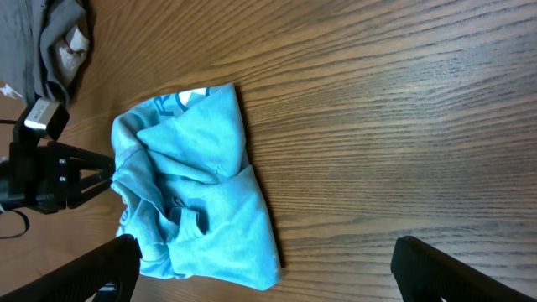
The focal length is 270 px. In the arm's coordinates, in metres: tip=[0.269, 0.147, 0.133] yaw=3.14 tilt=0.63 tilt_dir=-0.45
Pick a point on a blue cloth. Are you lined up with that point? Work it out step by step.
Blue cloth: pixel (195, 217)
Spot straight below the gripper: (368, 168)
Gap right in the image: about -0.157 m
Gap up in the image: about -0.064 m
Image right, in the arm's axes = (cos(yaw), sin(yaw)) = (cos(3.14), sin(3.14)) = (-1.000, 0.002)
Image up, in the arm's axes = (-sin(yaw), cos(yaw)) = (-0.002, -1.000)
Move = gap right * image right + gap up * image up = -0.157 * (-1.000, 0.002) + (-0.064) * (-0.002, -1.000) = (0.157, 0.064) m
New position = tip + move = (0.269, 0.147) + (0.157, 0.064) = (0.426, 0.211) m
Length of the move = sqrt(0.157^2 + 0.064^2) = 0.170 m
Lined up (within 0.02 m)? 0.170 >= 0.02, so no
